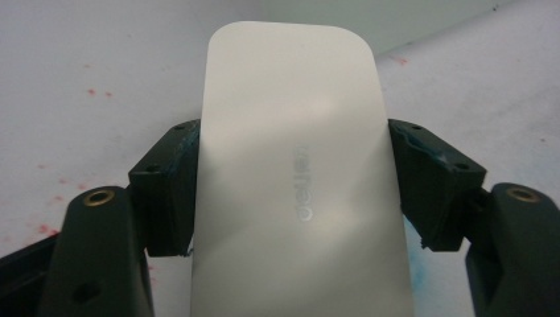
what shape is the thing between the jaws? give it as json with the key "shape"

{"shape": "rounded rectangle"}

At what distance from the camera does point 300,169 appear? No need to be exact.

10 cm

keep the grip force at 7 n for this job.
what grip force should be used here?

the grip force should be 7 n.

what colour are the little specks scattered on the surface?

red or orangey red

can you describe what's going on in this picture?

a gripper has its two dark jaws on either side of a smooth, pale object with a faint logo on it. behind it is a light surface with some small specks and stains.

How far is the flat white rounded-rectangle eraser located at 291,192 from me, looking through this camera? No need to be exact.

9 cm

